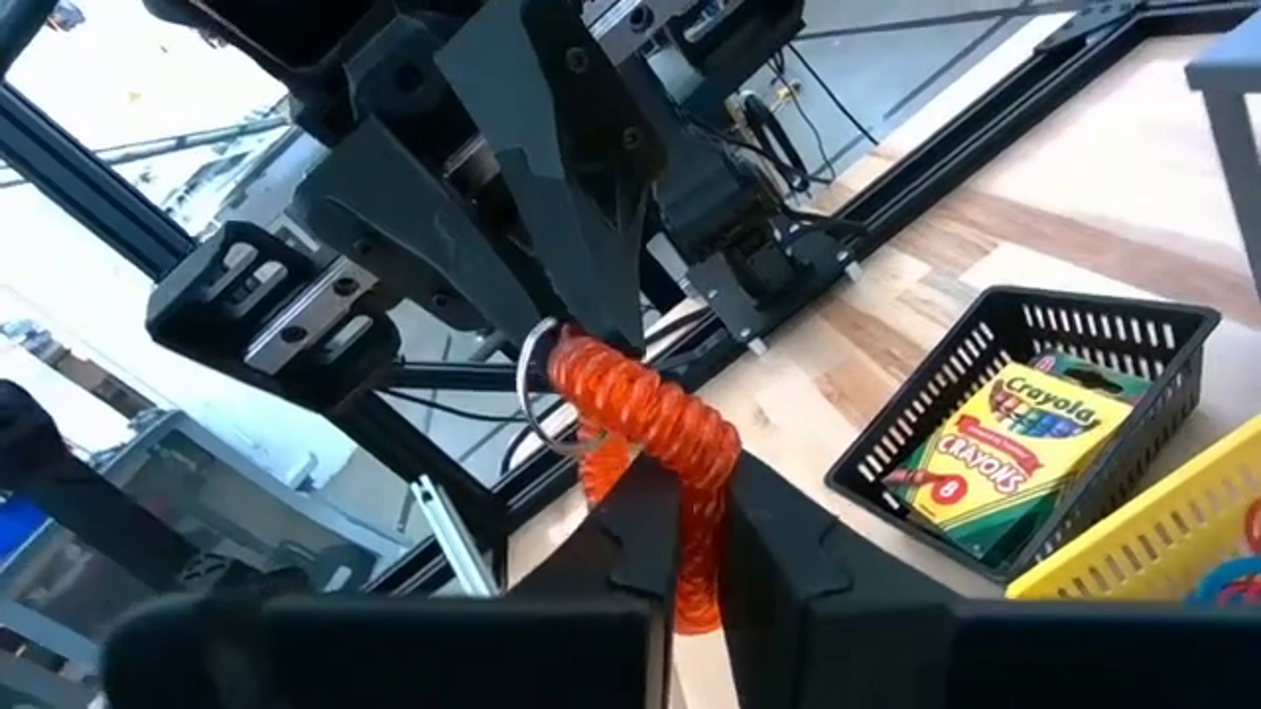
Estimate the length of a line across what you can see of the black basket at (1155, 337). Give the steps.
Real size ~ 14.9 cm
Opposite edges: (931, 538), (1137, 299)
Size in pixels = sqrt((1137 - 931)**2 + (538 - 299)**2) = 316 px
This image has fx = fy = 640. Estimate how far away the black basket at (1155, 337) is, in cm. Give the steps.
Distance from the camera = focal length * real size / size in pixels = 640 * 14.9 / 316 = 30.2 cm
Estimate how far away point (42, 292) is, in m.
2.97
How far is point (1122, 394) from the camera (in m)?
0.30
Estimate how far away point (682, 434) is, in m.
0.09
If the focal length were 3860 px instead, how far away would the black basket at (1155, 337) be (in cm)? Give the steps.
Distance from the camera = focal length * real size / size in pixels = 3860 * 14.9 / 316 = 182.0 cm
